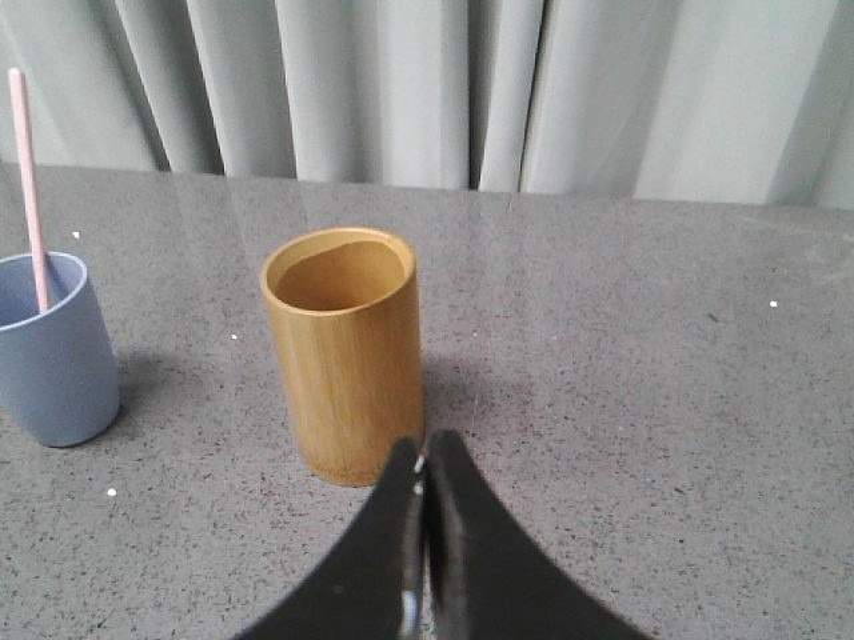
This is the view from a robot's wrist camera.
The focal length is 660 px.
Input: If the blue cup were in the middle of the frame, which direction, right or left, would the camera turn to put the yellow bamboo cylinder at (339, 287) there instead?
Output: right
Input: A curtain drawn across the picture starting from the left side would cover which first, the blue cup or the yellow bamboo cylinder at (339, 287)?
Output: the blue cup
